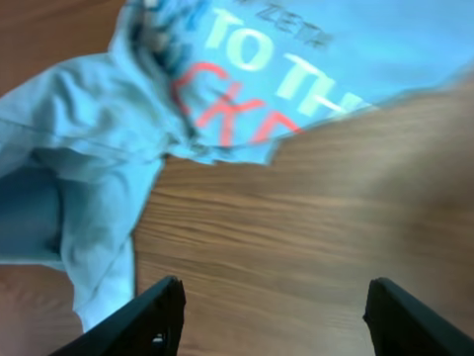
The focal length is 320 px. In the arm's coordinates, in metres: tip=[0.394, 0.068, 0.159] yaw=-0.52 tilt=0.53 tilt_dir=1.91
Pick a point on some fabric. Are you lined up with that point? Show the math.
Fabric: pixel (223, 74)
Going straight down, the gripper lands at: (363, 204)
Error right in the image ≈ -0.125 m
Error up in the image ≈ 0.107 m
Image right, in the arm's axes = (cos(yaw), sin(yaw)) = (cos(-0.52), sin(-0.52)) = (0.868, -0.497)
Image up, in the arm's axes = (-sin(yaw), cos(yaw)) = (0.497, 0.868)
Move = error right × image right + error up × image up = -0.125 × (0.868, -0.497) + 0.107 × (0.497, 0.868) = (-0.055, 0.155) m
New position = tip + move = (0.394, 0.068) + (-0.055, 0.155) = (0.339, 0.223) m
Distance to move = √((-0.055)² + 0.155²) = 0.164 m
Lined up (within 0.02 m)? 0.164 ≥ 0.02, so no
